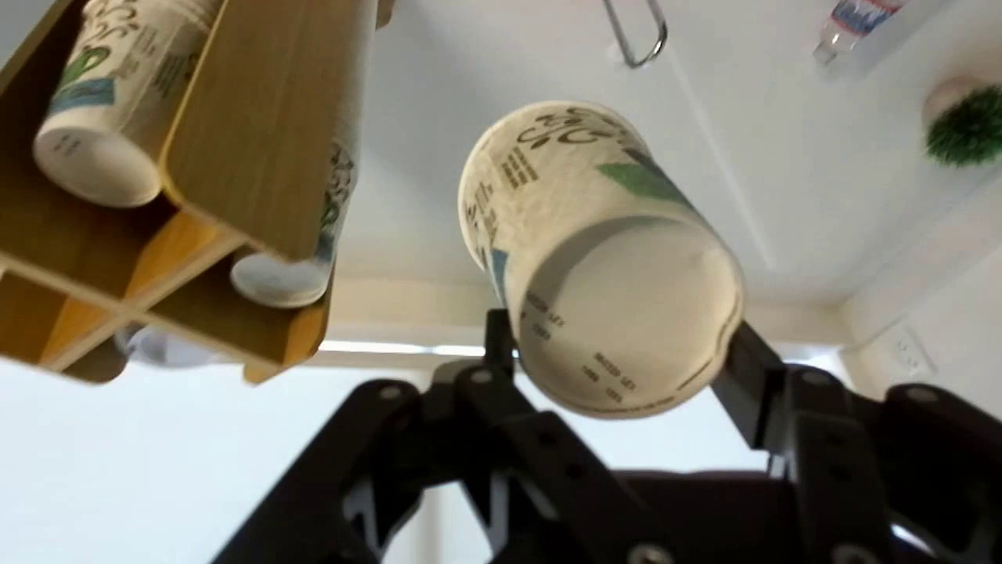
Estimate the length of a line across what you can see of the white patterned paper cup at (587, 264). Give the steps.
Actual size ≈ 5.5 cm
Endpoints: (512, 323), (680, 192)
Size in the image = sqrt((680 - 512)^2 + (323 - 192)^2) = 213 px
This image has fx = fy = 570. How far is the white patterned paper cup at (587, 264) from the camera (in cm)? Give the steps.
Depth = focal length * actual size / size in the image = 570 * 5.5 / 213 = 14.7 cm
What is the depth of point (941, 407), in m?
0.111
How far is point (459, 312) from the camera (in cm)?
116.7
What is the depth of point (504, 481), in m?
0.100
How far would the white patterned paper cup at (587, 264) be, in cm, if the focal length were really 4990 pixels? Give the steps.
Depth = focal length * actual size / size in the image = 4990 * 5.5 / 213 = 128.8 cm
